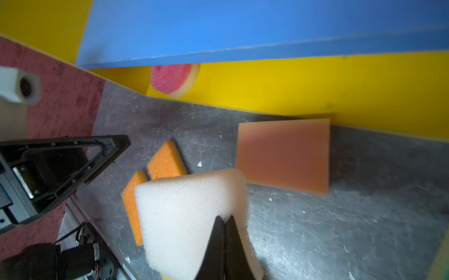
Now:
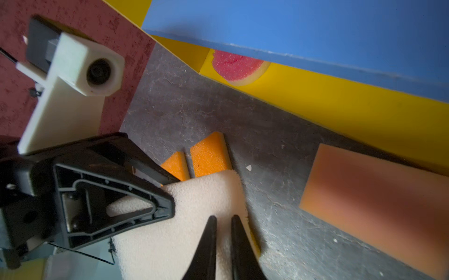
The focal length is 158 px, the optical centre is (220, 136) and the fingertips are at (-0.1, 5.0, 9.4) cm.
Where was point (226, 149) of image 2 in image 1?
[178, 154]
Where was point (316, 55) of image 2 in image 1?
[180, 49]
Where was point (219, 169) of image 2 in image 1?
[173, 173]
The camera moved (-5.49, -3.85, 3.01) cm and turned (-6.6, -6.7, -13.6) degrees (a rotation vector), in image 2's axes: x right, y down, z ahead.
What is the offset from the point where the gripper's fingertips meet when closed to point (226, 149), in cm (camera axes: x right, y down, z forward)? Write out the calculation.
Same point in image 1: (178, 154)
Lens distortion: small
Corrected for the turn = (178, 154) rotated by (6.6, 6.7, 13.6) degrees = (196, 128)
Disparity in x = 196 - 226 = -30 px
Pixels from centre = 196 - 220 = -24 px
Depth = (focal length * move right - pixels from centre * move ahead) / disparity = (158 * (-5.49) - (-24) * 3.01) / (-30) = (-867.42 - (-72.24)) / (-30) = -795.18 / (-30) = 26.5 cm
Right of the camera = (x - centre x) * depth / focal length = (226 - 220) * 26.5 / 158 = 1.0 cm
Down from the camera = (y - centre y) * depth / focal length = (149 - 136) * 26.5 / 158 = 2.2 cm
Offset = (right, down, depth) - fingertips = (1.0, 2.2, 26.5) - (-0.1, 5.0, 9.4) = (1.1, -2.8, 17.1) cm
Is that point where the fingertips would close? no
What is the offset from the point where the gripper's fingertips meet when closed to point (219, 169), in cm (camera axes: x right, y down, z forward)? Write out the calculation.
Same point in image 1: (173, 173)
Lens distortion: small
Corrected for the turn = (173, 173) rotated by (6.6, 6.7, 13.6) degrees = (188, 144)
Disparity in x = 188 - 219 = -31 px
Pixels from centre = 188 - 220 = -32 px
Depth = (focal length * move right - pixels from centre * move ahead) / disparity = (158 * (-5.49) - (-32) * 3.01) / (-31) = (-867.42 - (-96.32)) / (-31) = -771.1 / (-31) = 24.9 cm
Right of the camera: about -0.2 cm
Down from the camera: about 5.0 cm
Offset = (right, down, depth) - fingertips = (-0.2, 5.0, 24.9) - (-0.1, 5.0, 9.4) = (-0.1, 0.0, 15.5) cm
Is that point where the fingertips would close? no
